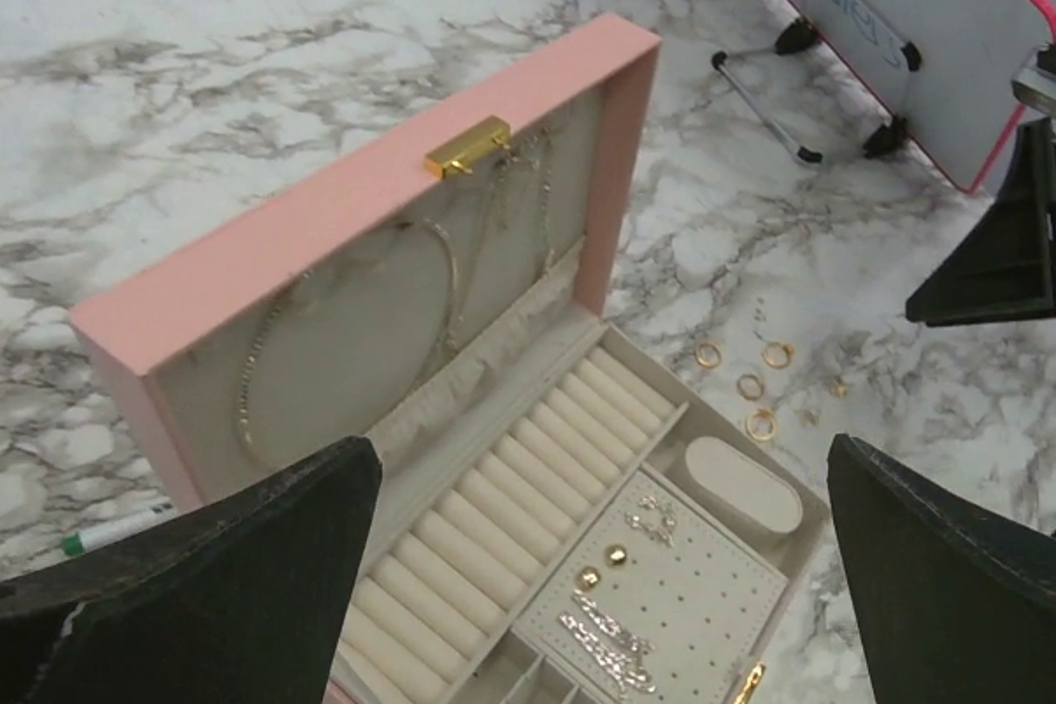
Where would the perforated earring board at (693,590) land, bottom or top, once the image is given a quarter-turn counterclockwise? top
After a horizontal flip of this frame, like a selfie preview, where would the perforated earring board at (693,590) appear: right or left? left
